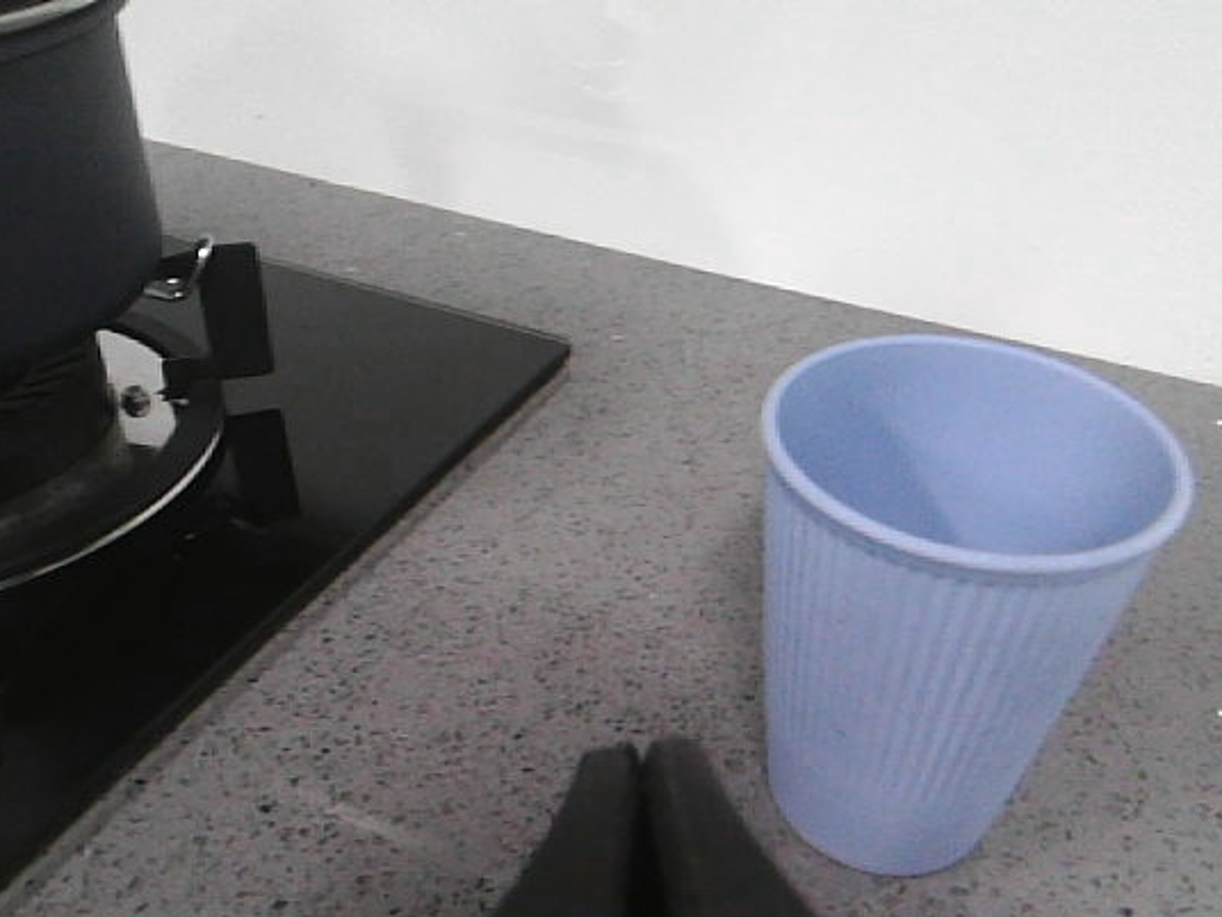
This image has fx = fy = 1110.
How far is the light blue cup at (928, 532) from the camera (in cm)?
26.1
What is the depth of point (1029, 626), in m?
0.205
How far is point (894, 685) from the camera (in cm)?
22.0
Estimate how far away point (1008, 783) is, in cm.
24.9
